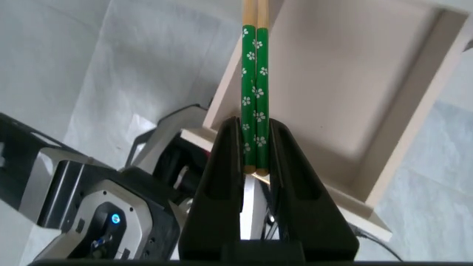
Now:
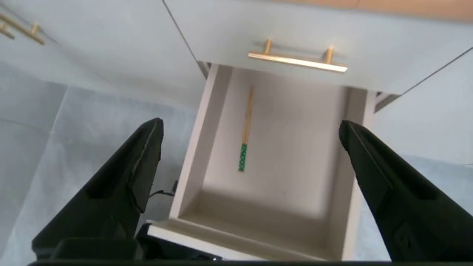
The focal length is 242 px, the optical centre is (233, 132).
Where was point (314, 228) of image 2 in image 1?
[344, 167]
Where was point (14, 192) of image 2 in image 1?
[71, 85]
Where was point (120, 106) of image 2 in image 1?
[166, 12]
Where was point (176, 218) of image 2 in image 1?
[208, 128]
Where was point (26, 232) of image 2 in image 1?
[81, 121]
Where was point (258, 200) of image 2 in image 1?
[293, 129]
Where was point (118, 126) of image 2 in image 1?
[163, 34]
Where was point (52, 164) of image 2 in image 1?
[102, 64]
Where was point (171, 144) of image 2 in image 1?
[214, 60]
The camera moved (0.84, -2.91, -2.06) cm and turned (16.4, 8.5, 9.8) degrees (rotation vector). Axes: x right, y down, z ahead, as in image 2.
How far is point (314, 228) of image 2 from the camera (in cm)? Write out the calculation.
Same point in image 1: (344, 167)
Lens distortion: small
With the camera's turn undone = (344, 167) rotated by (-16.4, -8.5, -9.8) degrees = (320, 221)
Parallax in y = 221 - 228 = -7 px, too small to triangulate
Estimated depth ~ 62.7 cm
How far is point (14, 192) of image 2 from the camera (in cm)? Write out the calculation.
Same point in image 1: (71, 85)
Lens distortion: small
With the camera's turn undone = (71, 85) rotated by (-16.4, -8.5, -9.8) degrees = (12, 188)
Parallax in y = 188 - 192 = -4 px, too small to triangulate
Estimated depth ~ 112.8 cm
